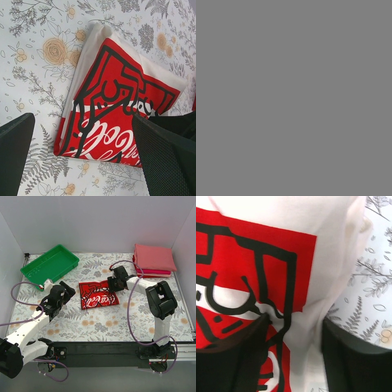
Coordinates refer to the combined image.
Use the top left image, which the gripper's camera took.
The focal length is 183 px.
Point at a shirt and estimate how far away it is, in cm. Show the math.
Location: (115, 109)
Opposite edges: (82, 158), (141, 54)
Size in the image = sqrt((141 - 82)^2 + (158 - 54)^2) = 120 px
Real size: about 21.1 cm
Depth = focal length * real size / size in the image = 183 * 21.1 / 120 = 32.2 cm
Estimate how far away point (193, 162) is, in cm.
6.5
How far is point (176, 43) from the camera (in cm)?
47.2
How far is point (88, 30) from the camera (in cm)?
30.3
